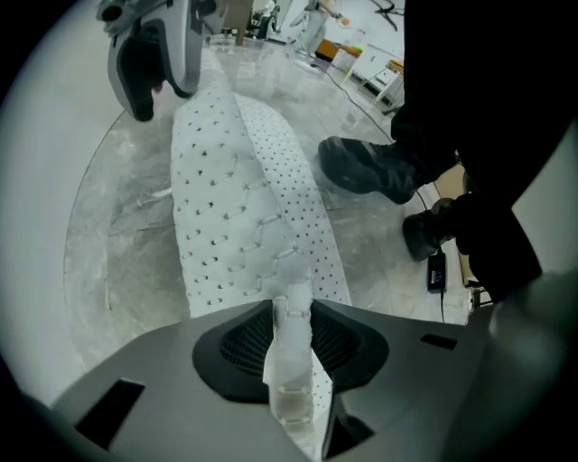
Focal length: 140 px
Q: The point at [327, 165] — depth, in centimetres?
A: It's roughly 22 centimetres from the lens.
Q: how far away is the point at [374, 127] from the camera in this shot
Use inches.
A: Looks like 19 inches.
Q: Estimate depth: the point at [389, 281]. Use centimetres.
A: Around 21 centimetres.
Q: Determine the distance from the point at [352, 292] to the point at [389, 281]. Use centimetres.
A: About 10 centimetres apart.
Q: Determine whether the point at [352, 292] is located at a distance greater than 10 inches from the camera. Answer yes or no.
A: no
